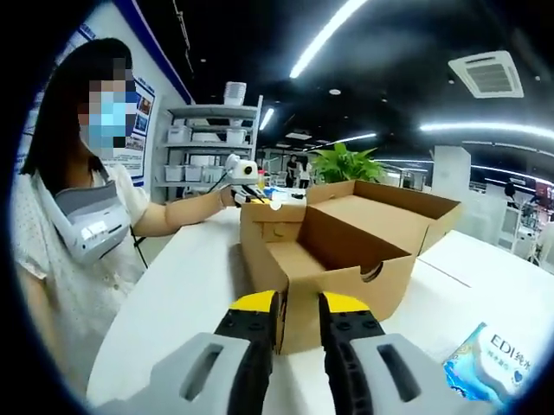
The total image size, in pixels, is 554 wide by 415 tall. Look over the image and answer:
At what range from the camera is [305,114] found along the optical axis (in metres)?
4.150

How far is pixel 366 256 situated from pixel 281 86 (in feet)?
11.857

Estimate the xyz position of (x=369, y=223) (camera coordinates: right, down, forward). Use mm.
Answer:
(123, 19, 271)

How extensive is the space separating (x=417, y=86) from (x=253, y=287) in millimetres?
3302

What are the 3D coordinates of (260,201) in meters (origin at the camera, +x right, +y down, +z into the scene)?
(-0.079, -0.024, 0.448)

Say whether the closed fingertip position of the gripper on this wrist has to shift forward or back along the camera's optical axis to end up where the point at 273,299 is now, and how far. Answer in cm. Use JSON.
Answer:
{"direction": "back", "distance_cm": 3.0}

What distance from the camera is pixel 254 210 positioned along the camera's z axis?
360 millimetres

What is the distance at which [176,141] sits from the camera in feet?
6.808

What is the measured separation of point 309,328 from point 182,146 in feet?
8.901

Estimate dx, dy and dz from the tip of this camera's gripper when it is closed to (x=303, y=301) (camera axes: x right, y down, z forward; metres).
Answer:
(-0.003, 0.007, -0.013)

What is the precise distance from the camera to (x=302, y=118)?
175.55 inches

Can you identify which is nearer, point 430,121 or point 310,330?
point 310,330

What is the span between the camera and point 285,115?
434.0 cm

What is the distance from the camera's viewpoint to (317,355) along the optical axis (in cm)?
13.0

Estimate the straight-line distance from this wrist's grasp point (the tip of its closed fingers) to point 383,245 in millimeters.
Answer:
129

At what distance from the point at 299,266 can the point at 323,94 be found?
369.3 centimetres

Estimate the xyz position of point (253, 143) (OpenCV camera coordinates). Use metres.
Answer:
(-0.530, -0.941, 2.342)

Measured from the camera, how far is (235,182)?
446 millimetres

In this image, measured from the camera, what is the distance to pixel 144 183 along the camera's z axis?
169.9cm

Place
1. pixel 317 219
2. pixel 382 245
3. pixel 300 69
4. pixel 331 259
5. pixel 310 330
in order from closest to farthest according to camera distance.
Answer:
pixel 310 330, pixel 382 245, pixel 331 259, pixel 317 219, pixel 300 69

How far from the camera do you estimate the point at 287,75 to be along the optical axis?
2497 mm

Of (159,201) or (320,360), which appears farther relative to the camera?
(159,201)

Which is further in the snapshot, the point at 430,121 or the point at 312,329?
the point at 430,121

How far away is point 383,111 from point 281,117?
2.643 meters

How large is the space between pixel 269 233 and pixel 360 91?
133.11 inches

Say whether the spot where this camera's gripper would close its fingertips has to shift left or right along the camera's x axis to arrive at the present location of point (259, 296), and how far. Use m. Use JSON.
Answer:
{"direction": "left", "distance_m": 0.030}

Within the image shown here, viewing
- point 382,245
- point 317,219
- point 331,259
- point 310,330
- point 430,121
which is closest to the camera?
point 310,330
